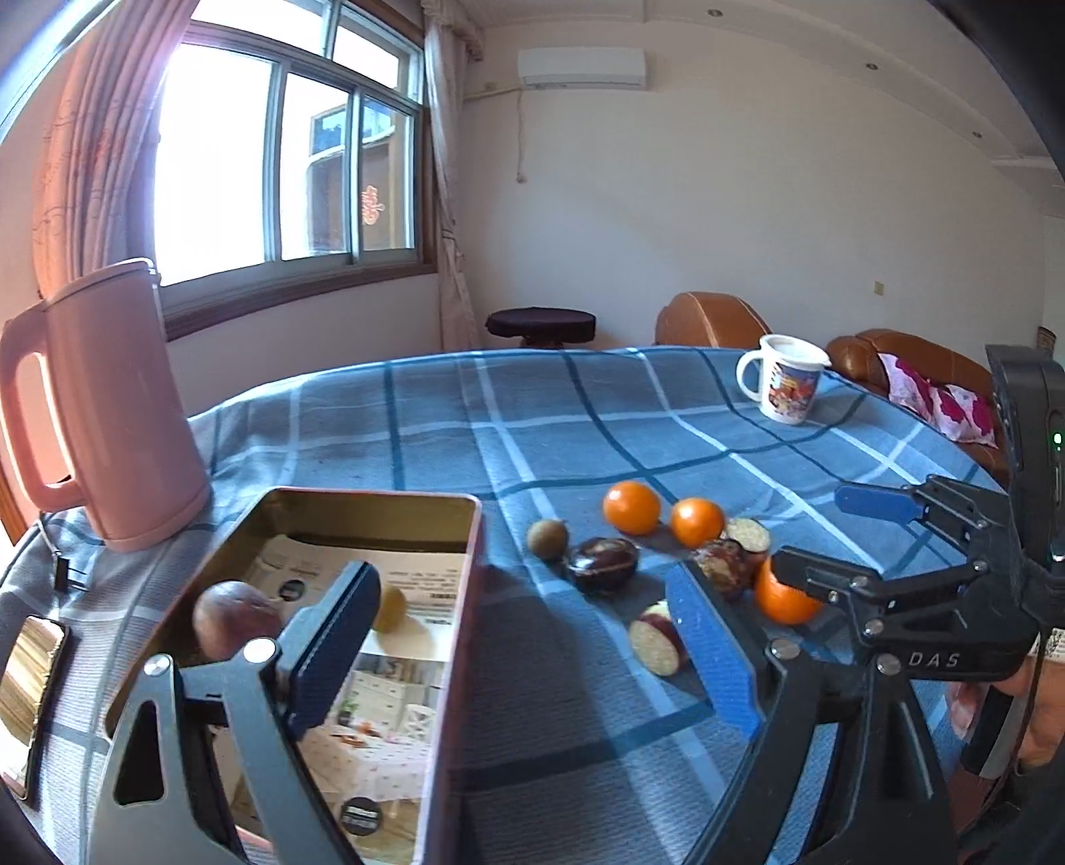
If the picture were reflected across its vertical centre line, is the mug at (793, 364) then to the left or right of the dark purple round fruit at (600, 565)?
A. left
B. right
A.
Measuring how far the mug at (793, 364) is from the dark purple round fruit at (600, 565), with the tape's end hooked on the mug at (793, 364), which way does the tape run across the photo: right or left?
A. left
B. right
A.
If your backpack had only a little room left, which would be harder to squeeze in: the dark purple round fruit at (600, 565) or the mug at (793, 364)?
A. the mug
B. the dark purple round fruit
A.
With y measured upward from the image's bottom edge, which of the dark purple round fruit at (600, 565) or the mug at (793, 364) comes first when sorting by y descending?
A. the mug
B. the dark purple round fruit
A.
